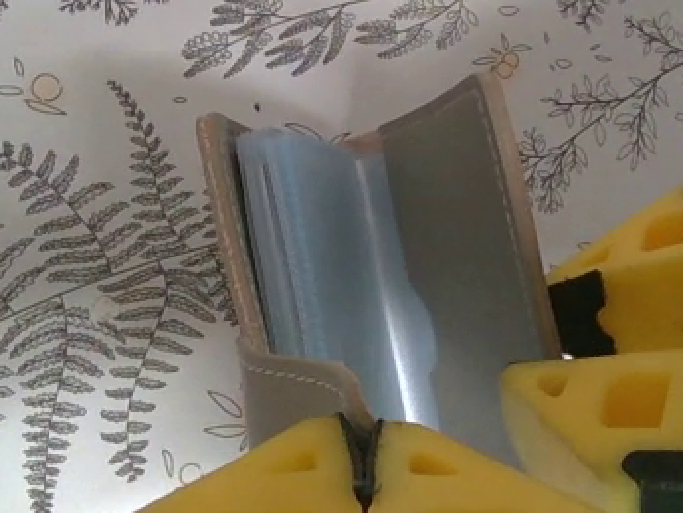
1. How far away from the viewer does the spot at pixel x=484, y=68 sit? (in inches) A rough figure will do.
9 in
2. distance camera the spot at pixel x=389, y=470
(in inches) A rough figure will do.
3 in
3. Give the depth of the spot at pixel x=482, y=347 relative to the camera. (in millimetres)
159 mm
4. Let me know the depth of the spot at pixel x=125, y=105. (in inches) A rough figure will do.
8 in
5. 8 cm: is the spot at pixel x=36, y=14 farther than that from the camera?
Yes
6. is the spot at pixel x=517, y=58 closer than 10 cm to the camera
No
